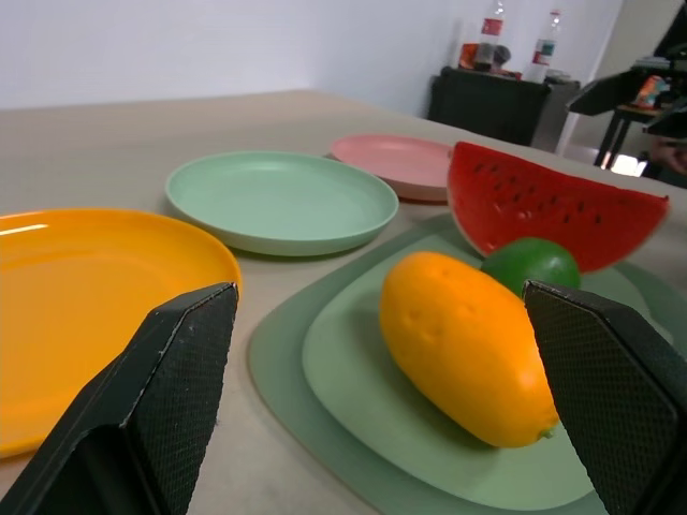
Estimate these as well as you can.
[request] How far from the camera would you say pixel (98, 250) is (centimetres)? Answer in JSON.
[reply] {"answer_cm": 26.5}
[request] So which is further, pixel (604, 326) or pixel (377, 226)? Answer in JSON.
[reply] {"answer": "pixel (377, 226)"}
[request] Tell me whether pixel (589, 466) is closer to the camera than pixel (377, 391). Answer in JSON.
[reply] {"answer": true}
[request] What is the true 3D distance from pixel (377, 226) to pixel (589, 466) (centimetres)? Answer in JSON.
[reply] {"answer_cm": 23.4}
[request] farther from camera: pixel (546, 290) than pixel (467, 57)? Answer in JSON.
[reply] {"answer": false}
[request] How distant is pixel (98, 250) from pixel (377, 391) (centimetres)? Answer in JSON.
[reply] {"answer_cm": 19.7}
